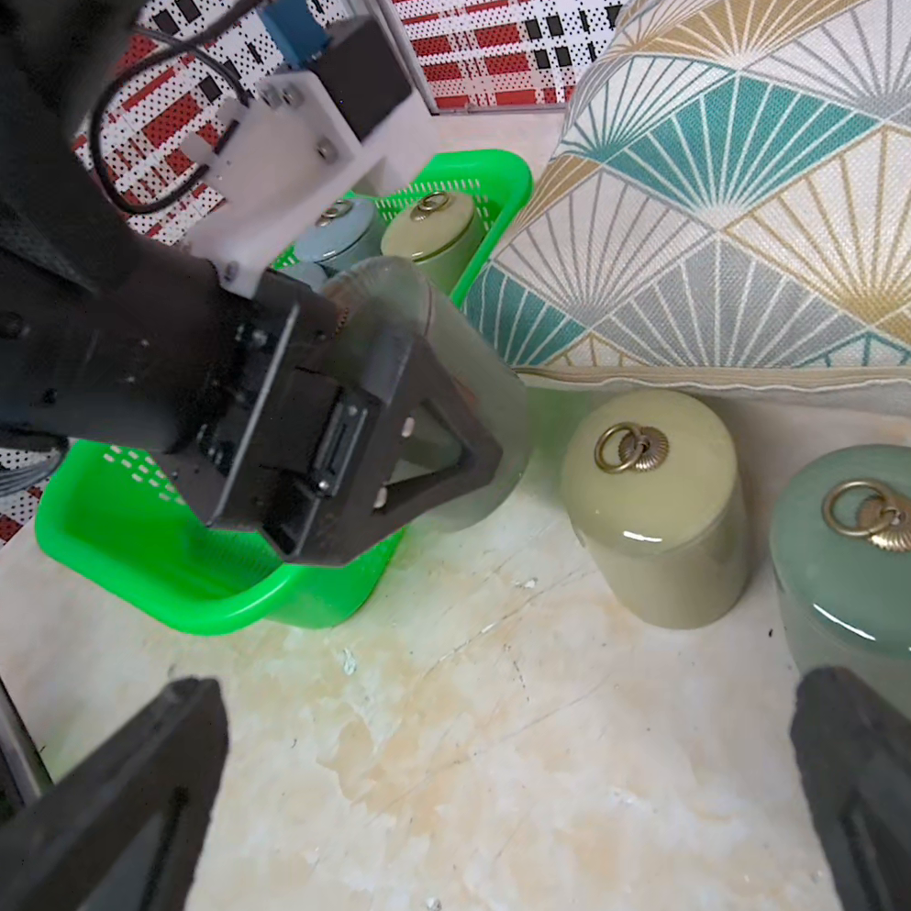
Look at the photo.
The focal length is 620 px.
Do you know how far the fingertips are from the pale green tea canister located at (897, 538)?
Estimated at 0.183 meters.
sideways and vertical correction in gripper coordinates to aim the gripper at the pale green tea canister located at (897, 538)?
You'd move 0.138 meters to the right and 0.057 meters down.
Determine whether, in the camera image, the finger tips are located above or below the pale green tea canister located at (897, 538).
The finger tips appear below the pale green tea canister located at (897, 538) in the camera image.
